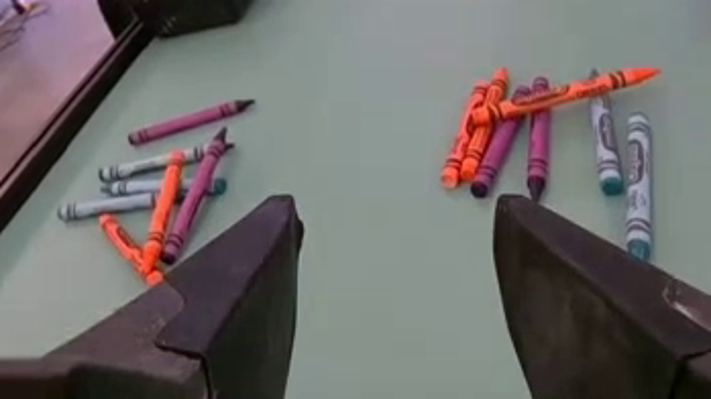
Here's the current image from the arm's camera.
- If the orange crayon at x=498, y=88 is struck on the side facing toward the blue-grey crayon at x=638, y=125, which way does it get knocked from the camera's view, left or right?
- left
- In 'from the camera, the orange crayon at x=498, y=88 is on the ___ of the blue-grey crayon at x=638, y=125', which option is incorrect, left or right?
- right
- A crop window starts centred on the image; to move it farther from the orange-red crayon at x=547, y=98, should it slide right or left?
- left
